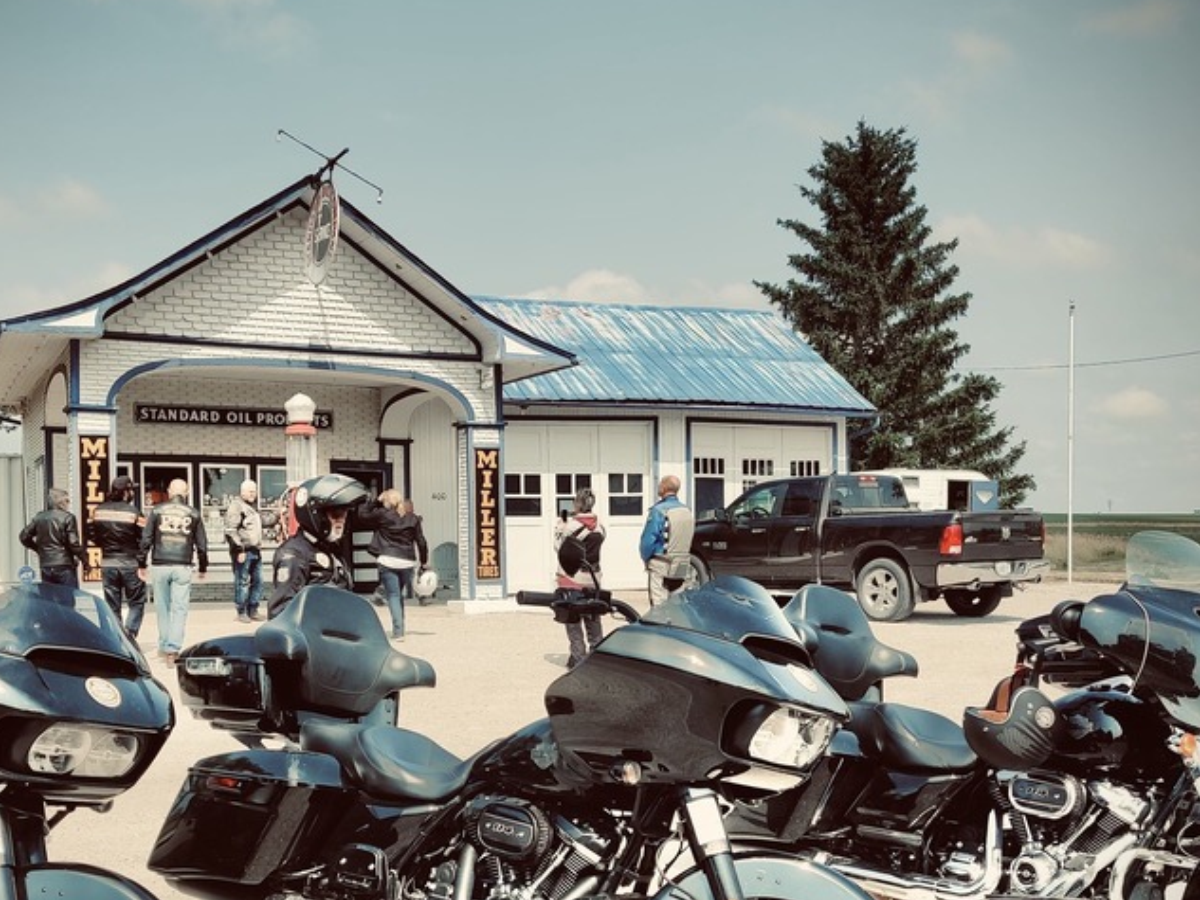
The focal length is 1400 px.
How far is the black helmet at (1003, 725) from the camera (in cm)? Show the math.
Opposite edges: (961, 724), (1055, 724)
Actual size ≈ 29.9 cm
Size in pixels = 1055 - 961 = 94 px
Depth = focal length * actual size / size in pixels = 1400 * 29.9 / 94 = 445.3 cm
